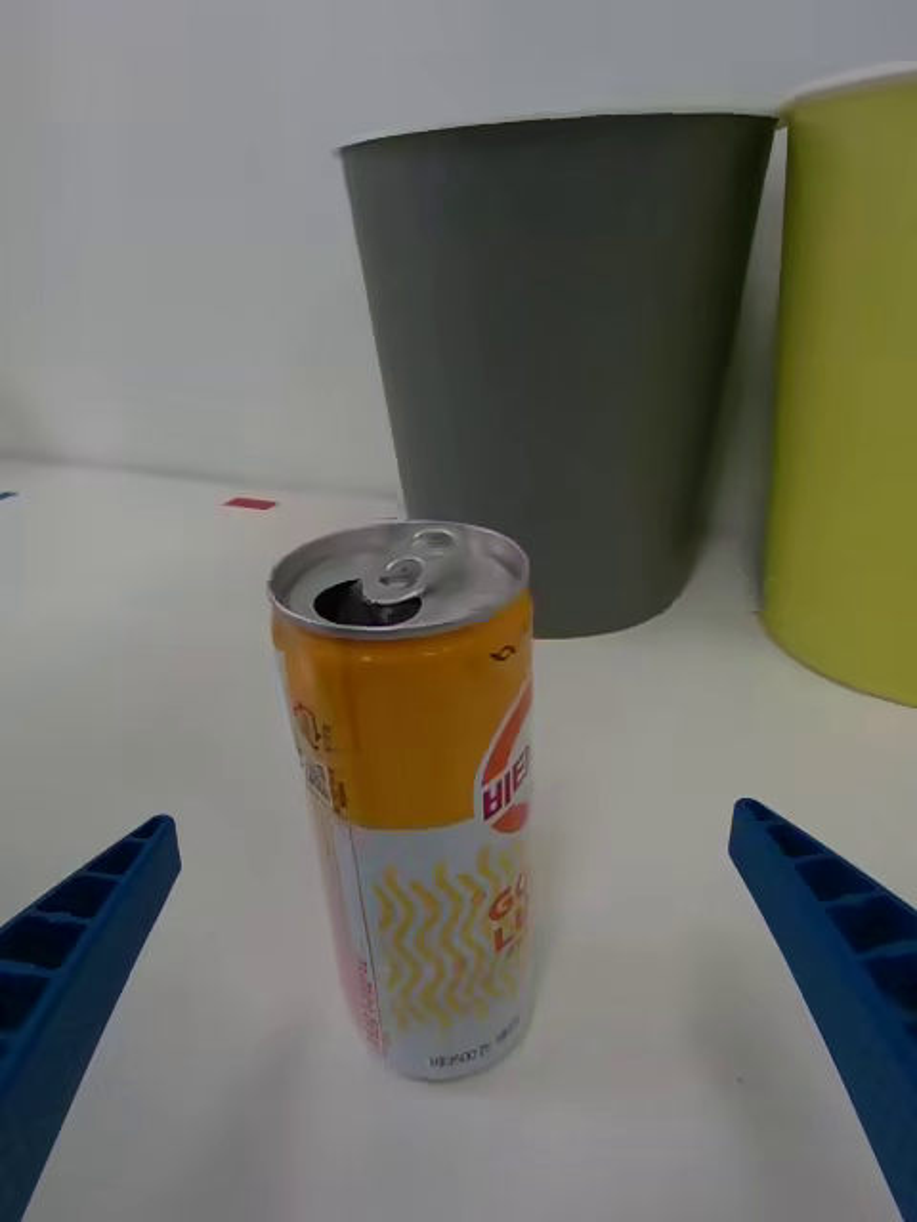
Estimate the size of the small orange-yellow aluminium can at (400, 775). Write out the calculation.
True size ≈ 13.5 cm
Edge pixels: (400, 522), (400, 1072)
Size in pixels = 1072 - 522 = 550 px
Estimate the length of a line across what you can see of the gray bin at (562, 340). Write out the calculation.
True size ≈ 22.5 cm
Edge pixels: (557, 121), (591, 633)
Size in pixels = √((591 - 557)² + (633 - 121)²) = 513 px
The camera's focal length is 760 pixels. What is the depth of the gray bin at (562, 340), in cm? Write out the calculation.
Depth = focal length × true size / size in pixels = 760 × 22.5 / 513 = 33.3 cm
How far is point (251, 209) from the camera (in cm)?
53.9
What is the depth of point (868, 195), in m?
0.25
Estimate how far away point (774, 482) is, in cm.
35.5
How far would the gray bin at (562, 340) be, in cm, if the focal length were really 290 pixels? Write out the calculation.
Depth = focal length × true size / size in pixels = 290 × 22.5 / 513 = 12.7 cm
